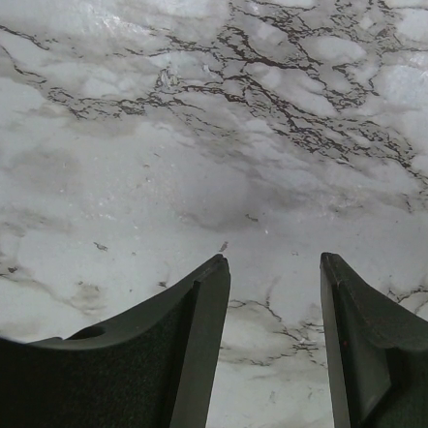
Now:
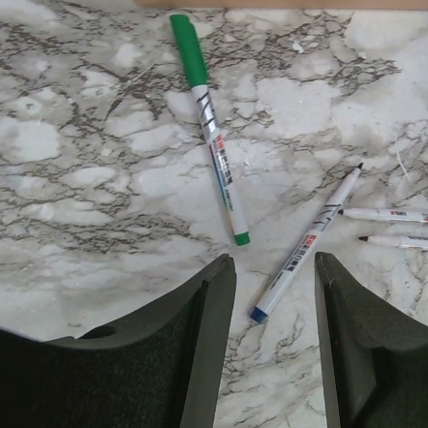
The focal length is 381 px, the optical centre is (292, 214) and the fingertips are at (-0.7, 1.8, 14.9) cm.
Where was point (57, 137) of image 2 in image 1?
out of view
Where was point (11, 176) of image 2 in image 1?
[249, 17]
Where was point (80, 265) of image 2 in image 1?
[282, 156]
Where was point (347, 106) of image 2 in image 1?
out of view
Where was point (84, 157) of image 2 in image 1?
[339, 21]
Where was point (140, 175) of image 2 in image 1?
[391, 70]
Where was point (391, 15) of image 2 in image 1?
out of view
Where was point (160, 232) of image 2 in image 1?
[379, 151]
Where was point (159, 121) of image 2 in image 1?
out of view
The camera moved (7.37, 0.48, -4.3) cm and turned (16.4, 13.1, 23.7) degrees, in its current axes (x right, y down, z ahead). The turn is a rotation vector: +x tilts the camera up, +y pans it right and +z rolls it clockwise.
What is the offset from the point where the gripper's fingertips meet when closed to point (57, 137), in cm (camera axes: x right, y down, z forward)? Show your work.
Match in image 1: out of view, so can't triangulate
Estimated depth ≈ 20.1 cm
Right of the camera = (x - centre x) * depth / focal length = (57 - 292) * 20.1 / 381 = -12.4 cm
Down from the camera = (y - centre y) * depth / focal length = (137 - 214) * 20.1 / 381 = -4.1 cm
From the fingertips = (right, down, depth) - fingertips = (-12.4, -4.1, 20.1) - (-0.7, 1.8, 14.9) = (-11.7, -5.9, 5.2) cm
Is that point where the fingertips would close? no
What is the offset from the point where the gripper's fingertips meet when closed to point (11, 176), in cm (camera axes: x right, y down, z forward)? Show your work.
Match in image 1: (249, 17)
Lens distortion: small
With the camera's turn undone = (249, 17) rotated by (-16.4, -13.1, -23.7) degrees = (113, 179)
Parallax in x = 113 - 11 = 102 px
Pixels from centre = 113 - 292 = -179 px
Depth = (focal length * move right - pixels from centre * move ahead) / parallax = (381 * 7.37 - (-179) * (-4.3)) / 102 = (2807.97 - 769.7) / 102 = 2038.27 / 102 = 20.0 cm
Right of the camera ≈ -15.0 cm
Down from the camera ≈ -2.0 cm
From the fingertips = (right, down, depth) - fingertips = (-15.0, -2.0, 20.0) - (-0.7, 1.8, 14.9) = (-14.3, -3.8, 5.1) cm
Is that point where the fingertips would close? no
